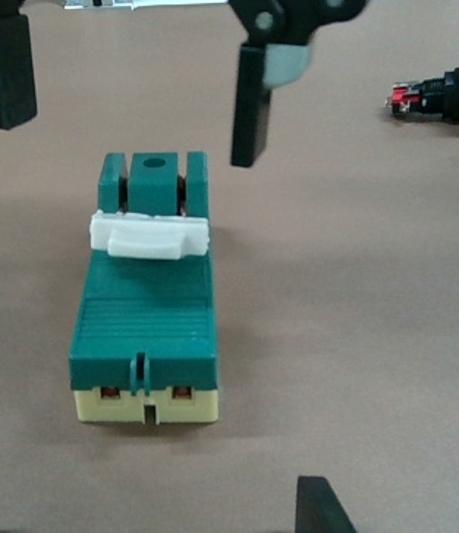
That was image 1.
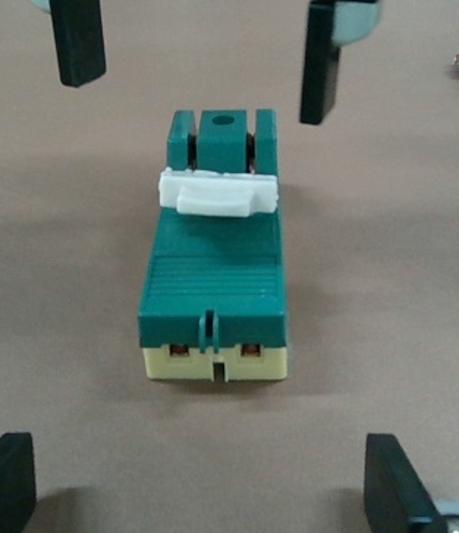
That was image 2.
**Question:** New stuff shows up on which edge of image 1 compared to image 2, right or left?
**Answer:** right

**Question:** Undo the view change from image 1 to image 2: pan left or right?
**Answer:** right

